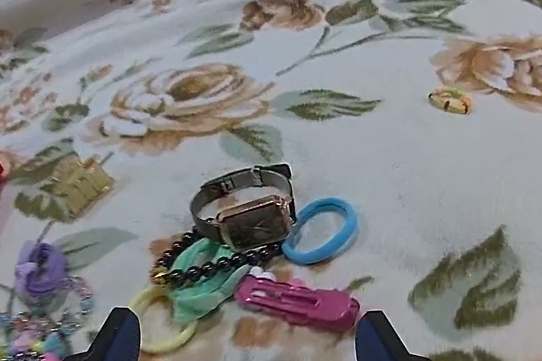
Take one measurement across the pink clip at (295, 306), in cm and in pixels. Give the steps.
Actual span ≈ 1.9 cm
Endpoints: (292, 323), (301, 282)
Span in pixels = √((301 − 292)² + (323 − 282)²) = 42 px
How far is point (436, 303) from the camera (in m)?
0.17
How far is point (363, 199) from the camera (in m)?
0.22
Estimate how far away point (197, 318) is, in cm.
19.8
